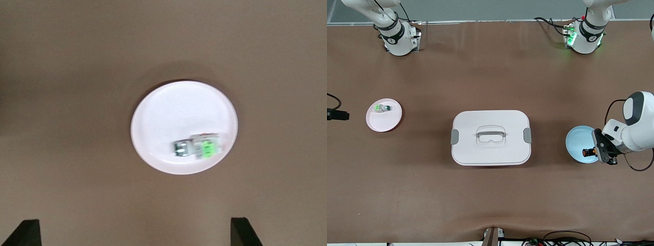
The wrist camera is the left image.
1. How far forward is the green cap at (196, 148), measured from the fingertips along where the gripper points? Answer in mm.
Approximately 400 mm.
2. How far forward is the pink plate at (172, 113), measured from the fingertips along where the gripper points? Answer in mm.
Approximately 401 mm.
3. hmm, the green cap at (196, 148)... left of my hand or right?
Right.
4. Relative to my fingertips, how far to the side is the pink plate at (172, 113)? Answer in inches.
1.6 in to the right.
